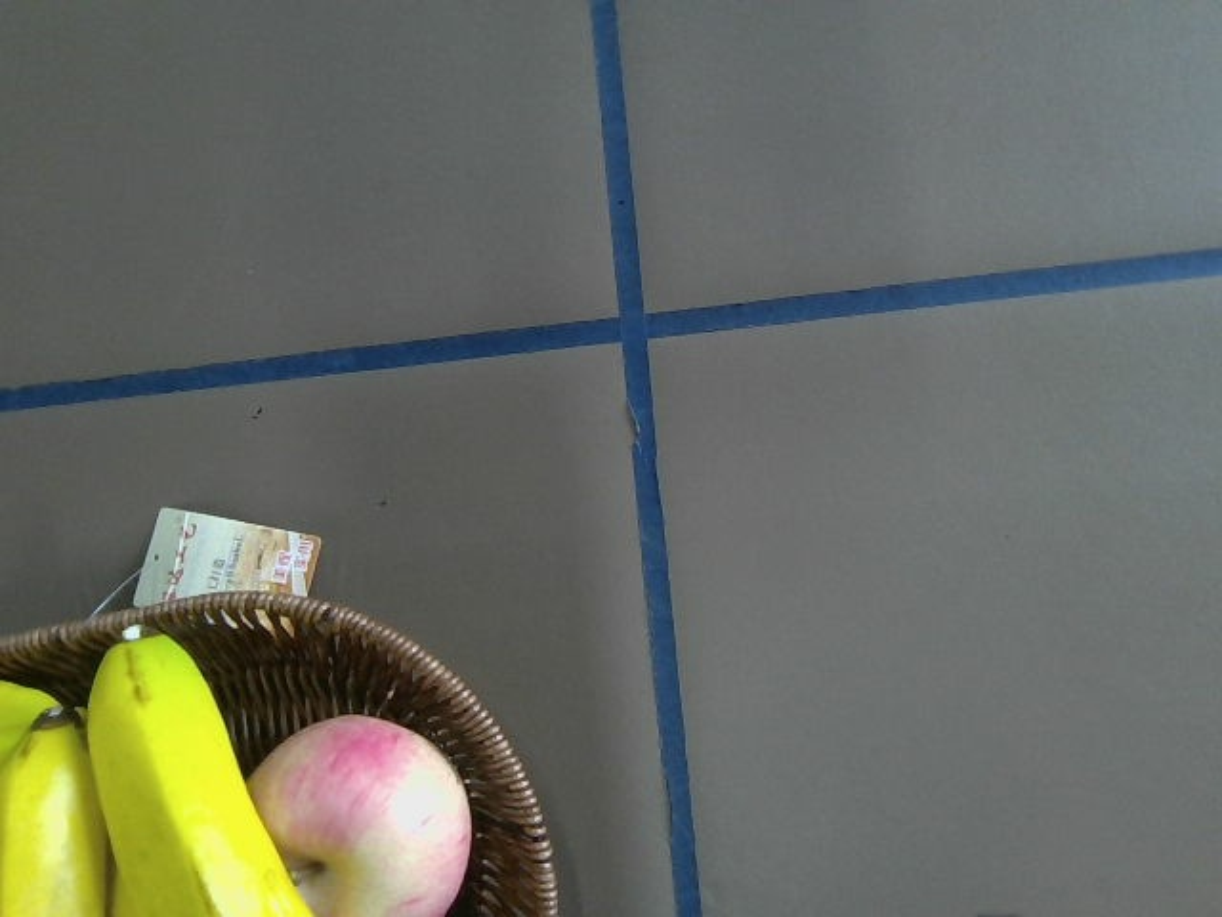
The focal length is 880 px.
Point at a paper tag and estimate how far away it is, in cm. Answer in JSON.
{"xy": [201, 554], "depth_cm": 36.1}
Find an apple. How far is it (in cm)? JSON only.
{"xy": [363, 807], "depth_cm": 28.4}
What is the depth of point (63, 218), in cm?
37.5
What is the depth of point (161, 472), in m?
0.373
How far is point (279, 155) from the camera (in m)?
0.365
